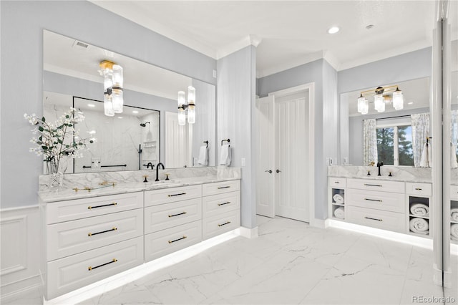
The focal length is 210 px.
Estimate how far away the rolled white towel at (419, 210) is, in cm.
285.0
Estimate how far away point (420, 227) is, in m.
2.83
